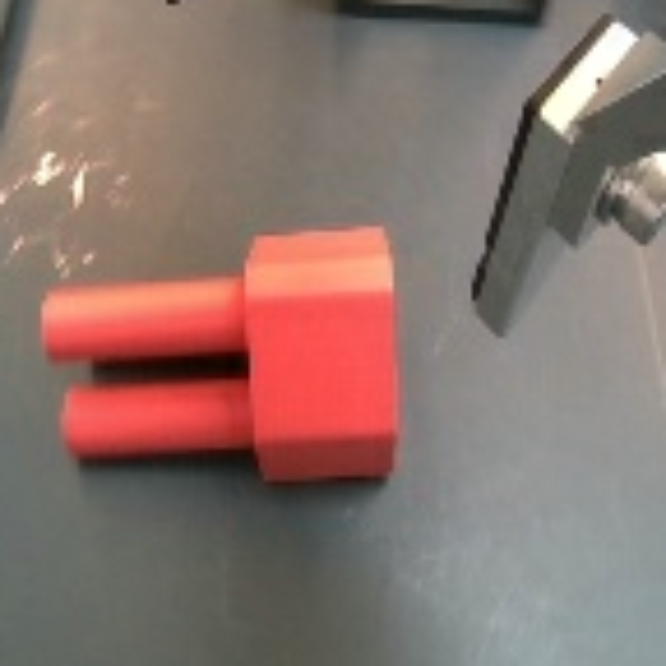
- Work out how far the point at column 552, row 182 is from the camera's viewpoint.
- Roughly 11.3 cm.
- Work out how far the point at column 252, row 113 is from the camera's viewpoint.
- Roughly 28.2 cm.
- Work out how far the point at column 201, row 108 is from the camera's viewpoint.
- Roughly 28.2 cm.
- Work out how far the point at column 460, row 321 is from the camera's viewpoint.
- Roughly 25.5 cm.
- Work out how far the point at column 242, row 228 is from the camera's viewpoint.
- Roughly 26.3 cm.
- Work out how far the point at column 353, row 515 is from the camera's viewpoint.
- Roughly 22.9 cm.
